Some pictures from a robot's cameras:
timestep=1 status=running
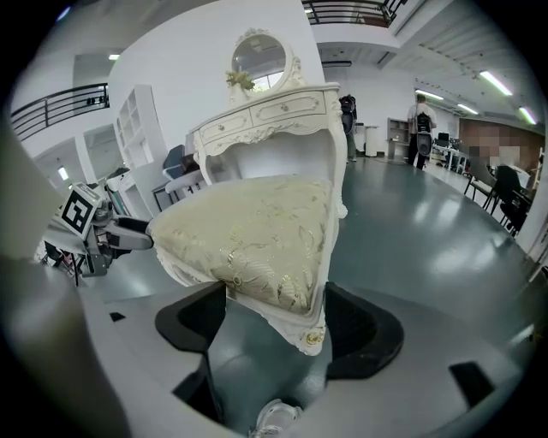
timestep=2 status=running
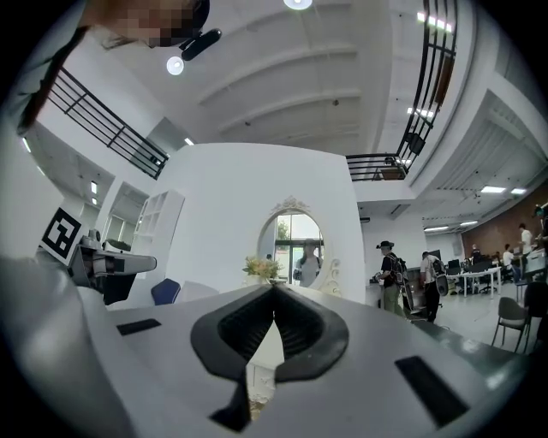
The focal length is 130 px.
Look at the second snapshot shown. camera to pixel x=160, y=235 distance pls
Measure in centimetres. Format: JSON {"answer_cm": 121.4}
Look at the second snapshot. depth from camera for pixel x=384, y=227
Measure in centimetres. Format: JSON {"answer_cm": 280.2}
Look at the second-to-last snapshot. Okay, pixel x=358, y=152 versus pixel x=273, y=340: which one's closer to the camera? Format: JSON {"answer": "pixel x=273, y=340"}
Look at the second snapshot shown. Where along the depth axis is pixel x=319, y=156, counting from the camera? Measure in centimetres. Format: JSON {"answer_cm": 102.8}
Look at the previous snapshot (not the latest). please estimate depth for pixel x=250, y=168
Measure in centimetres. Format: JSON {"answer_cm": 120.3}
